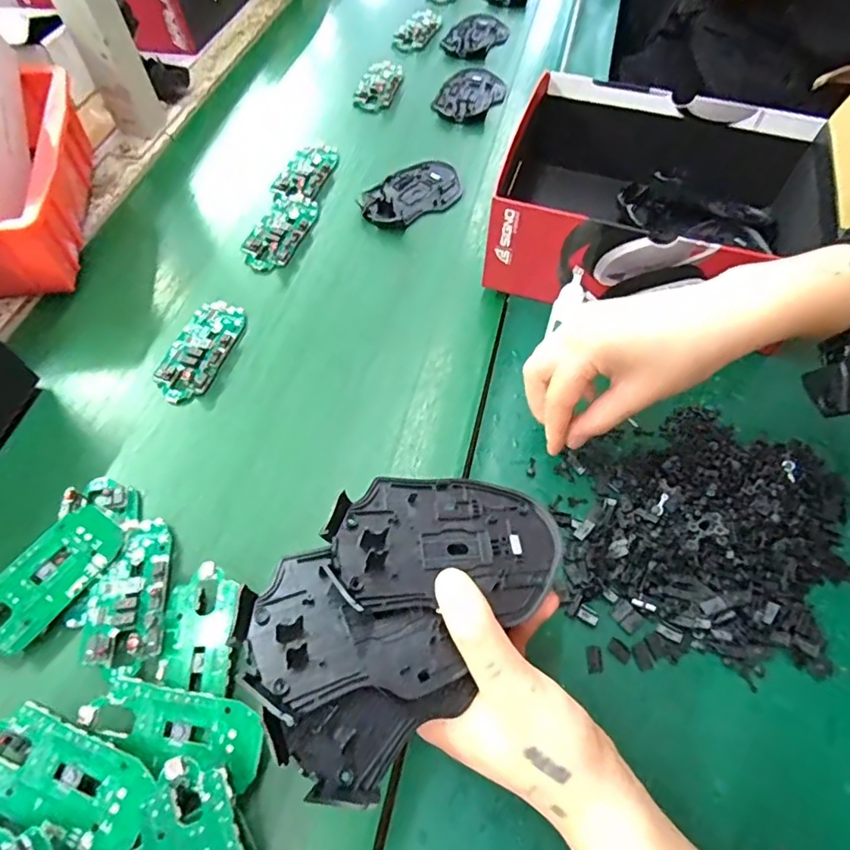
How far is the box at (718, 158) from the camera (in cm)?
45.9
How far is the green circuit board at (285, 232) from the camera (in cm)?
51.5
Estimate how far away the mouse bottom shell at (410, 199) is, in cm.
54.4
